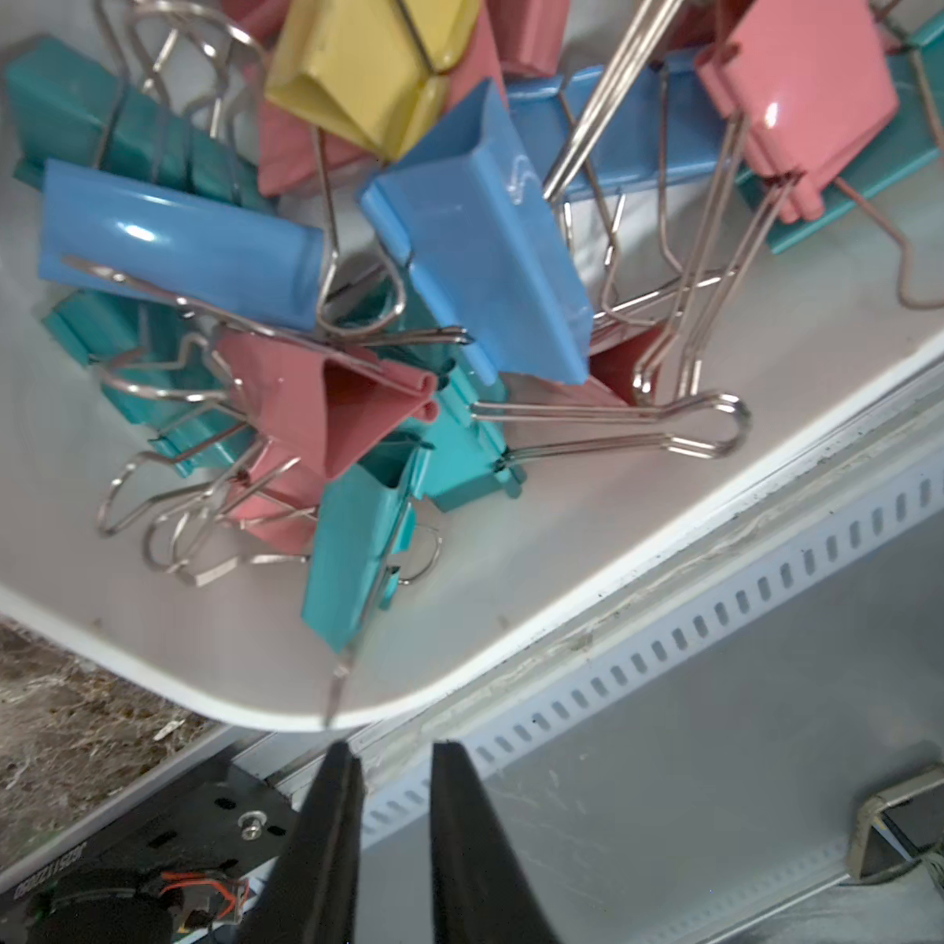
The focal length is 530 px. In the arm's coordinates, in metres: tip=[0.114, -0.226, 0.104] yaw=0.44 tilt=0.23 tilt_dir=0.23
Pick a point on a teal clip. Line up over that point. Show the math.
Teal clip: at (357, 539)
Where the gripper would land: (356, 595)
Error right in the picture ≈ 0.001 m
Error up in the picture ≈ 0.014 m
Picture right, in the arm's axes = (cos(yaw), sin(yaw)) = (cos(0.44), sin(0.44)) = (0.905, 0.426)
Picture up, in the arm's axes = (-sin(yaw), cos(yaw)) = (-0.426, 0.905)
Move = error right × picture right + error up × picture up = 0.001 × (0.905, 0.426) + 0.014 × (-0.426, 0.905) = (-0.005, 0.013) m
New position = tip + move = (0.114, -0.226) + (-0.005, 0.013) = (0.109, -0.213) m
Distance to move = √((-0.005)² + 0.013²) = 0.014 m
Lined up already (within 0.02 m)? 0.014 < 0.02, so yes
